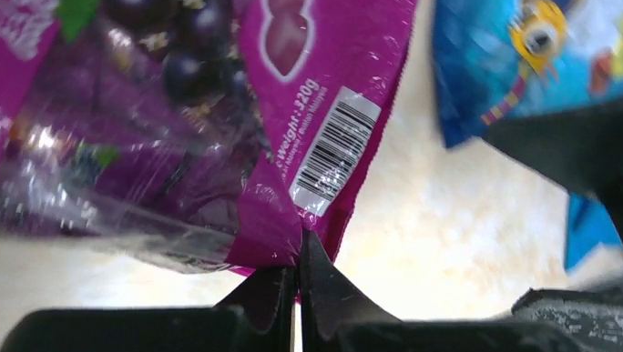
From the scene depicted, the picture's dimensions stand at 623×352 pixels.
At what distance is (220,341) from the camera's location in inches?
1.25

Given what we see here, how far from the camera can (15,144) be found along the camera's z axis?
0.457ft

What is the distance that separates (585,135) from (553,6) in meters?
0.103

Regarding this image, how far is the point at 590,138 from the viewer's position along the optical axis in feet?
0.585

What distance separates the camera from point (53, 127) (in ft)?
0.467

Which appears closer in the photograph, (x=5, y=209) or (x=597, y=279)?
(x=5, y=209)

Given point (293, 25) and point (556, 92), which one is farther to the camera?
point (556, 92)

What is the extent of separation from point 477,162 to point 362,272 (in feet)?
0.384

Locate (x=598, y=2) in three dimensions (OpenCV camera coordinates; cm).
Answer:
(16.9, -10.2, 23.6)

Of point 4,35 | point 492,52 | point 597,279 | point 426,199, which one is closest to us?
point 4,35

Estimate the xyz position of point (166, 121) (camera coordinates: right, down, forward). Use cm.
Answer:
(-5.5, -2.1, 14.7)

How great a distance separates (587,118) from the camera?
17.3 centimetres

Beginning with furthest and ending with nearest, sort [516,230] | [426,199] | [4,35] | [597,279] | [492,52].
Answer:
1. [597,279]
2. [516,230]
3. [426,199]
4. [492,52]
5. [4,35]

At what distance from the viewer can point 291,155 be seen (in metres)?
0.137

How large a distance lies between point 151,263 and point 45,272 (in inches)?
1.69

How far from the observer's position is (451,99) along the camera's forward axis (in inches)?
9.53

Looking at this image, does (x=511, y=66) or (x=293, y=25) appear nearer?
(x=293, y=25)

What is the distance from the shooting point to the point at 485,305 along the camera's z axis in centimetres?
35.4

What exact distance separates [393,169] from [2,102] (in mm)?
198

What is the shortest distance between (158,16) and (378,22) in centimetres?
8.1

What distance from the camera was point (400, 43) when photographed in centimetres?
14.5

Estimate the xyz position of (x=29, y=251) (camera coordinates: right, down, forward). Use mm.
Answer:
(-115, 31, 155)

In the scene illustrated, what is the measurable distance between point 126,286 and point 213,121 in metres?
0.094
